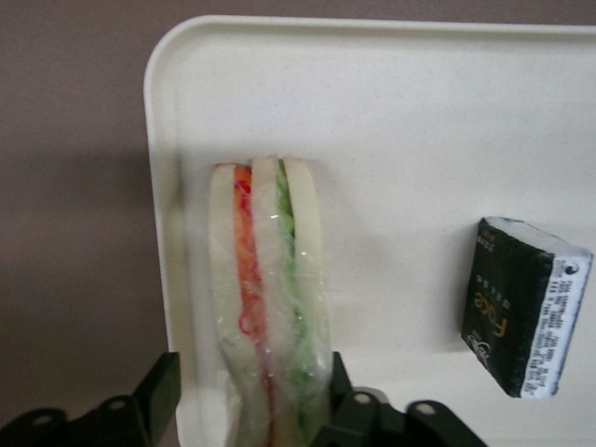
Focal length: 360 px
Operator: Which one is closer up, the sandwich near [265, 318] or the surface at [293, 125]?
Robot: Of the sandwich near [265, 318] and the surface at [293, 125], the camera is closer to the sandwich near [265, 318].
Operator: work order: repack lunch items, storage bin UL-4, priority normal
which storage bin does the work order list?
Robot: bin UL-4
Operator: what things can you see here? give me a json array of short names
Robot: ["tray", "wrapped sandwich", "small dark packet", "black gripper jaws"]
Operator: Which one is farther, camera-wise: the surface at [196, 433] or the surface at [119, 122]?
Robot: Out of the surface at [196, 433] and the surface at [119, 122], the one further from the camera is the surface at [196, 433].
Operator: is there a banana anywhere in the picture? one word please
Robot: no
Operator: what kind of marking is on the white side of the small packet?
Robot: it has several lines of small dark printed text.
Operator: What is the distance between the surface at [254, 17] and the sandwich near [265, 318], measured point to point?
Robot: Straight-line distance, the surface at [254, 17] to the sandwich near [265, 318]: 133mm.
